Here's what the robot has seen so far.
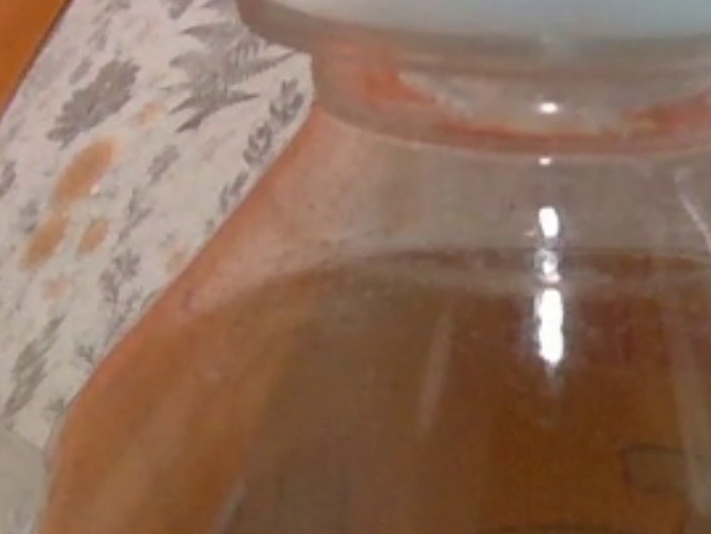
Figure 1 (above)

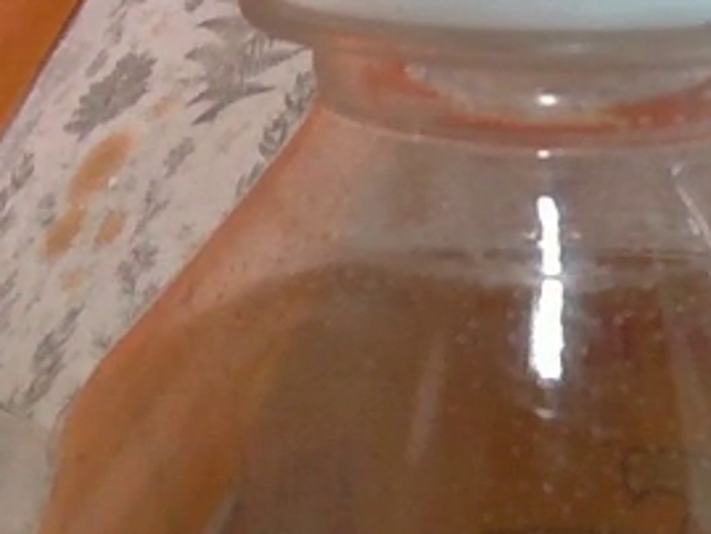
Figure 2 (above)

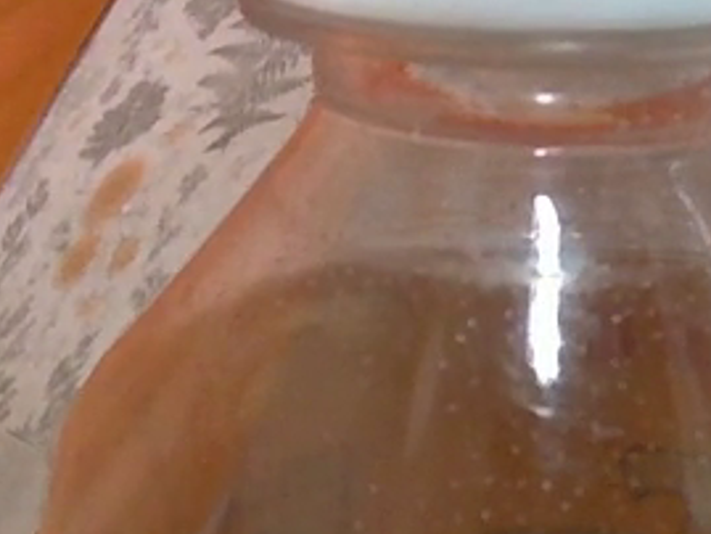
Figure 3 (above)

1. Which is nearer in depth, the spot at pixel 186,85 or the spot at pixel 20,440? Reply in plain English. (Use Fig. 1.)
The spot at pixel 20,440 is nearer the lens.
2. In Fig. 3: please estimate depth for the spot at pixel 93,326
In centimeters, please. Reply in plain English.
About 46.0cm from the camera.
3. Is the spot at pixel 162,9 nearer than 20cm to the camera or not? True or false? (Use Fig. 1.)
False.
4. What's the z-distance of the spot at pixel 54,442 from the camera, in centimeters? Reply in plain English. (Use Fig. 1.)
Estimated at 34.7cm.
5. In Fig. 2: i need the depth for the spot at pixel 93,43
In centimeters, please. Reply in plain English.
The camera is 62.2cm from the spot at pixel 93,43.
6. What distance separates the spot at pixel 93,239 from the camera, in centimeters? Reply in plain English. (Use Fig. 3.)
Maybe 50.8cm.
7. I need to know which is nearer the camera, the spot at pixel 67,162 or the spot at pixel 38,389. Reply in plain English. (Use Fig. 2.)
The spot at pixel 38,389 is closer.
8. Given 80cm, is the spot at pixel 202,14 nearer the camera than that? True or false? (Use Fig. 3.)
True.
